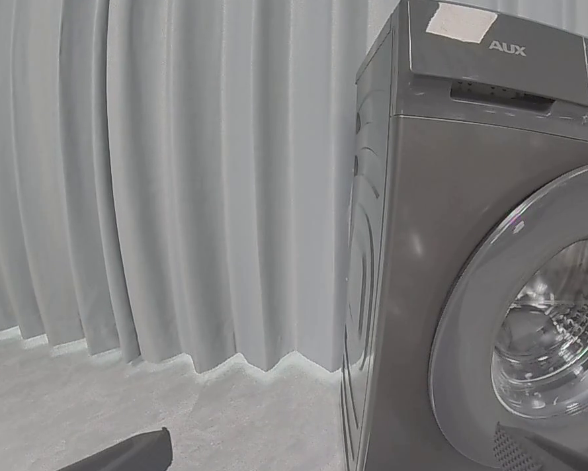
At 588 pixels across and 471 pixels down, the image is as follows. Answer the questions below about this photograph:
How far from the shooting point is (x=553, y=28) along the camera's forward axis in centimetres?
28.2

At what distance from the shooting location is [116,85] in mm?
820

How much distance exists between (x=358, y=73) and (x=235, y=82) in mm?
336

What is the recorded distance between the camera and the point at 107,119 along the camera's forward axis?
0.852 meters

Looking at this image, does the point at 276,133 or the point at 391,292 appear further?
the point at 276,133

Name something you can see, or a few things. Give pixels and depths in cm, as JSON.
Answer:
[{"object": "machine", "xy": [539, 255], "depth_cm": 34.8}]

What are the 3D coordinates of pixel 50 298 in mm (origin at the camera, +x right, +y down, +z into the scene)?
(-843, 201, 1044)

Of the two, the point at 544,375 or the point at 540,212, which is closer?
the point at 540,212

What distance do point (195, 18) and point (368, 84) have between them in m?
0.565

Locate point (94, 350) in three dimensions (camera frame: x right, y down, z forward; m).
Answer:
(-0.693, 0.383, 1.063)

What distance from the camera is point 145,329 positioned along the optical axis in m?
1.014

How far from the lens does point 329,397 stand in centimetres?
91.5

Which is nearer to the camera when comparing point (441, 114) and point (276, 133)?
point (441, 114)

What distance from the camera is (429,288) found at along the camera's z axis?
14.44 inches

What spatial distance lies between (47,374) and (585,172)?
4.698 ft

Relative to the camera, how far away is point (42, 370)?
0.979 meters

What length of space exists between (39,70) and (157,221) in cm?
59.7

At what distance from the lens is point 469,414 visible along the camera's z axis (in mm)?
377
